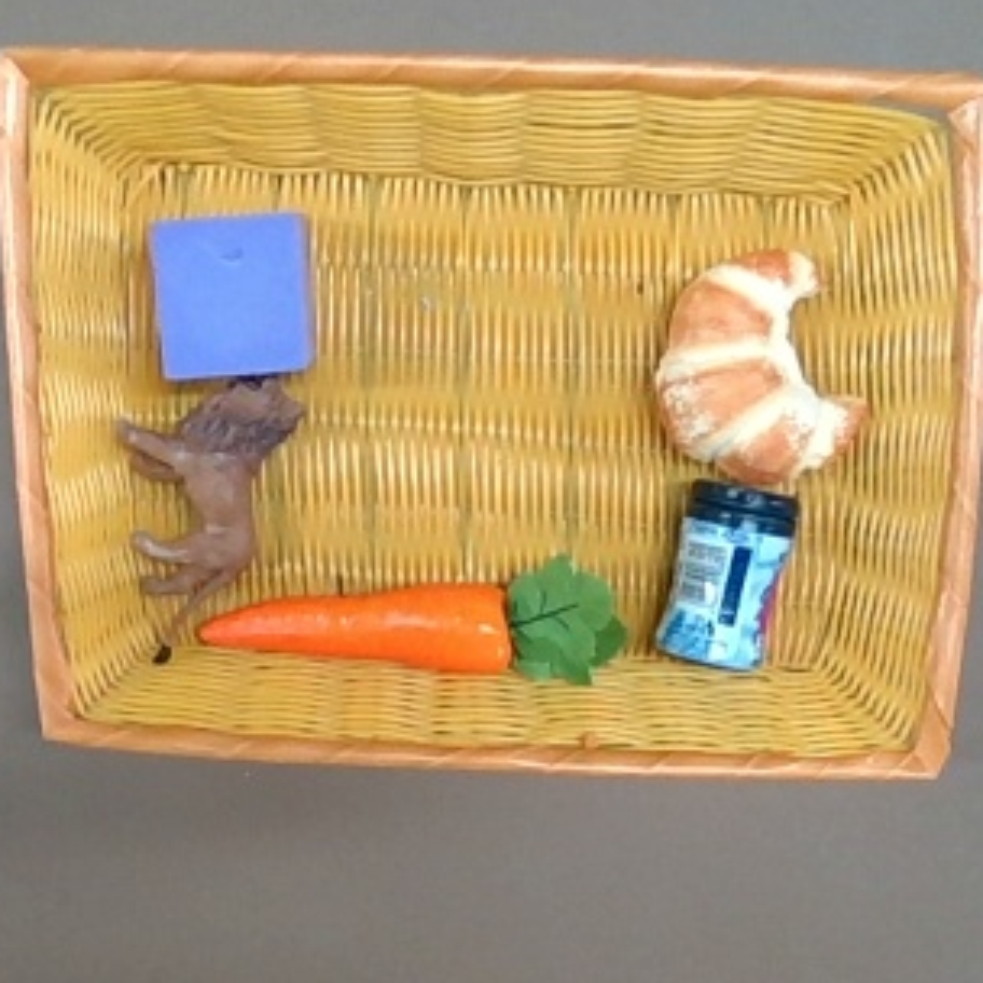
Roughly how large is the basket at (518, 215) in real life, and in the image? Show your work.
Actual size: about 39.1 cm
Opposite edges: (15, 401), (982, 428)
Apparent size = sqrt((982 - 15)^2 + (428 - 401)^2) = 967 px
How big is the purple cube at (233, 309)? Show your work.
Actual size: about 6.1 cm
Opposite edges: (227, 219), (238, 374)
Apparent size = sqrt((238 - 227)^2 + (374 - 219)^2) = 155 px
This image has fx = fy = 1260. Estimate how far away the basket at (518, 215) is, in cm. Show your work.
Distance from the camera = focal length * actual size / apparent size = 1260 * 39.1 / 967 = 50.9 cm
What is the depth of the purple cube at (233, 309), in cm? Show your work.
Distance from the camera = focal length * actual size / apparent size = 1260 * 6.1 / 155 = 49.6 cm
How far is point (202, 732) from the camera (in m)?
0.533
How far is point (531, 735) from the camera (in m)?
0.553
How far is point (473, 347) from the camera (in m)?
0.558
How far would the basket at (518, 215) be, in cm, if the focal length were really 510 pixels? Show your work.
Distance from the camera = focal length * actual size / apparent size = 510 * 39.1 / 967 = 20.6 cm
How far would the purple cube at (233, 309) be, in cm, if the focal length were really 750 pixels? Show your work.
Distance from the camera = focal length * actual size / apparent size = 750 * 6.1 / 155 = 29.5 cm
